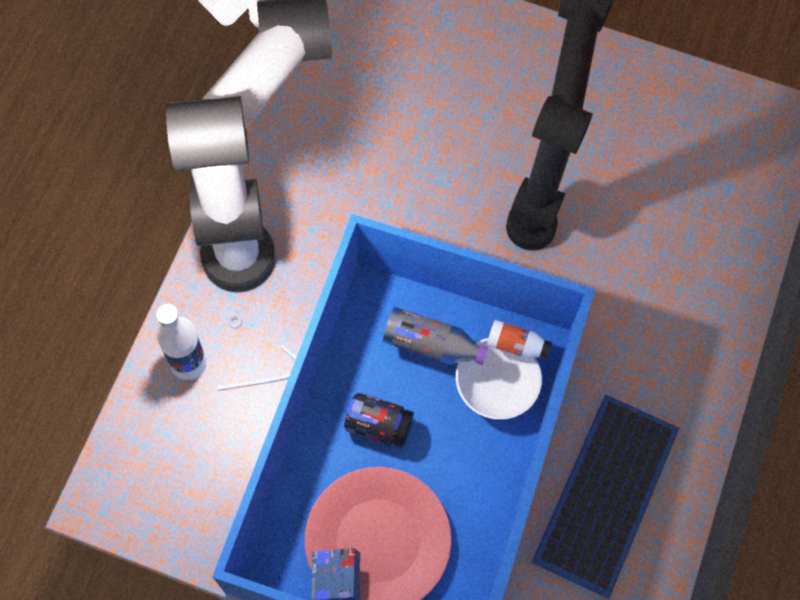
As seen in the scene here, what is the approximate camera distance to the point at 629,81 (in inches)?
90.06

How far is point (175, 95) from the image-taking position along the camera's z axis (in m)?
3.10

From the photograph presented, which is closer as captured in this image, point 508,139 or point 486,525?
point 486,525

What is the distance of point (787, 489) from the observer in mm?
2775

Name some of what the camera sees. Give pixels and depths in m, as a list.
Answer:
- bowl [499,383]: 2.070 m
- plate [384,531]: 1.979 m

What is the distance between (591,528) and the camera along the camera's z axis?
1976mm

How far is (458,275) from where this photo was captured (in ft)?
6.73

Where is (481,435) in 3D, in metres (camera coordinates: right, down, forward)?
(0.132, 0.219, 2.042)

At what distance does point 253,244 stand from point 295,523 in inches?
17.89

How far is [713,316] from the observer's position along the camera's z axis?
2126 mm

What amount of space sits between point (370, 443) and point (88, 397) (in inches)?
40.25

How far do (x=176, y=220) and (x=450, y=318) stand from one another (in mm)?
1086

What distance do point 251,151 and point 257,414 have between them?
48.1cm

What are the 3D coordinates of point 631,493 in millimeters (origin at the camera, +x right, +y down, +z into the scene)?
(367, 306, 1997)

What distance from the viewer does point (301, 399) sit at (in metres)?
2.00

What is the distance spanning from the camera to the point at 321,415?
2049 millimetres

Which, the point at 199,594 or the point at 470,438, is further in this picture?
the point at 199,594

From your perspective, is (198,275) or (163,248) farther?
(163,248)
